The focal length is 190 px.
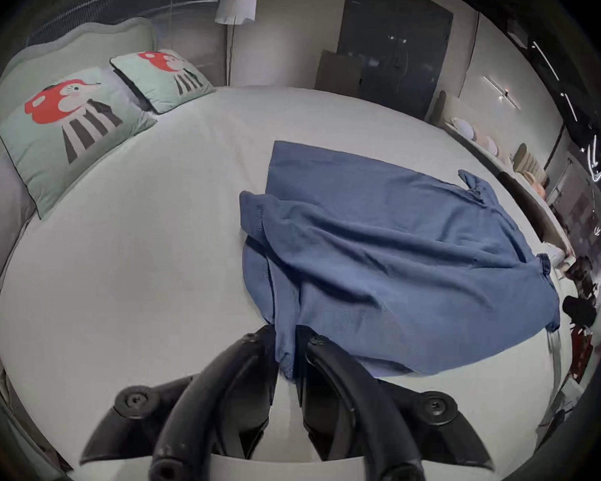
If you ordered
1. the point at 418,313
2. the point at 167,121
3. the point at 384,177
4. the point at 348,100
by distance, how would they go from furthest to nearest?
the point at 348,100, the point at 167,121, the point at 384,177, the point at 418,313

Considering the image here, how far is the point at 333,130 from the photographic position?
397mm

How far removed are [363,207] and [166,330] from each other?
23.2 cm

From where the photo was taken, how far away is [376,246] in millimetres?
186

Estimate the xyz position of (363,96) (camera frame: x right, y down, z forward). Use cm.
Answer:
(87.5, -194.7, 206.9)

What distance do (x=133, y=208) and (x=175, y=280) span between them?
5.42 inches

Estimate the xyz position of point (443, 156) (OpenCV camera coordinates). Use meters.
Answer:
(0.475, -0.280, 0.487)

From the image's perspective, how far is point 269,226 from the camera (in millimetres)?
173

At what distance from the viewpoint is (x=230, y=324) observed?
126 mm

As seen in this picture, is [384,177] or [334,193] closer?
[334,193]

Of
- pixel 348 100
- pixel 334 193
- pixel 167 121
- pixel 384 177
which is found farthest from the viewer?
pixel 348 100

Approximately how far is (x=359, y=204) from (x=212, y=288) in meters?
0.18

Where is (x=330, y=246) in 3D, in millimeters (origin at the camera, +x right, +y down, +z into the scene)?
(28, 5, 175)

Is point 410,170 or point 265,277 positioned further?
point 410,170

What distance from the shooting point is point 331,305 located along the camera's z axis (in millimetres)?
142

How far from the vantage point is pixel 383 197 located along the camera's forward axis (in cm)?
24.0

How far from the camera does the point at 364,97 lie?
2.07 metres

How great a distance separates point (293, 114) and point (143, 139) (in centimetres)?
39.2

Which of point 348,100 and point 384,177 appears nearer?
point 384,177

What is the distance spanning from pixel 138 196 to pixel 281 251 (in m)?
0.21

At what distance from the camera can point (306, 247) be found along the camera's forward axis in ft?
0.55

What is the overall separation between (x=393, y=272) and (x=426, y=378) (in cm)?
10.3

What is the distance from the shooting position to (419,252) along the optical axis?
0.18 meters
